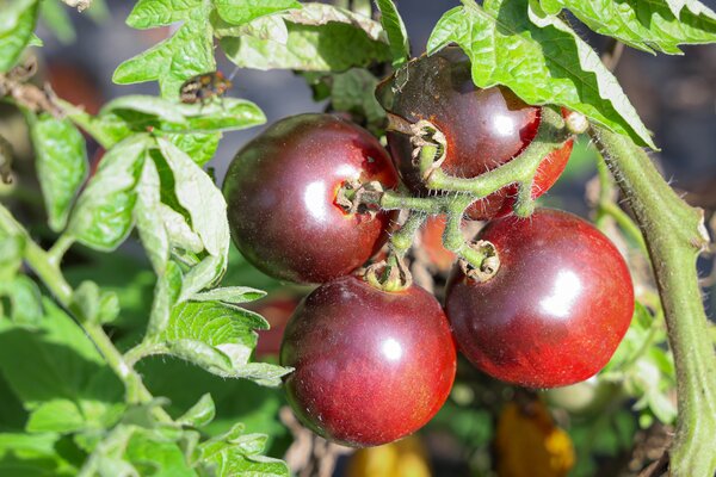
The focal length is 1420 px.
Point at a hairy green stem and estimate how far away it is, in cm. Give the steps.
Pixel: (513, 167)
Opposite edges: (429, 187), (568, 131)
Apparent span = √((568 - 429)² + (187 - 131)²) = 150 px
Physical span ≈ 3.7 cm
Depth = focal length × physical span / apparent span = 1420 × 3.7 / 150 = 35.0 cm
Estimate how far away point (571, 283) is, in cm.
36.2
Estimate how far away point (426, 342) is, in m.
0.362
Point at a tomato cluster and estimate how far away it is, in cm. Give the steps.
Pixel: (406, 327)
Opposite edges: (223, 187), (617, 341)
Apparent span = √((617 - 223)² + (341 - 187)²) = 423 px
Physical span ≈ 10.9 cm
Depth = focal length × physical span / apparent span = 1420 × 10.9 / 423 = 36.6 cm
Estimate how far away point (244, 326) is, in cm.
34.2
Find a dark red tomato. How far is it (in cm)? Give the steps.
Pixel: (465, 125)
Opposite edges: (396, 75), (547, 187)
Apparent span = √((547 - 396)² + (187 - 75)²) = 188 px
Physical span ≈ 4.7 cm
Depth = focal length × physical span / apparent span = 1420 × 4.7 / 188 = 35.5 cm
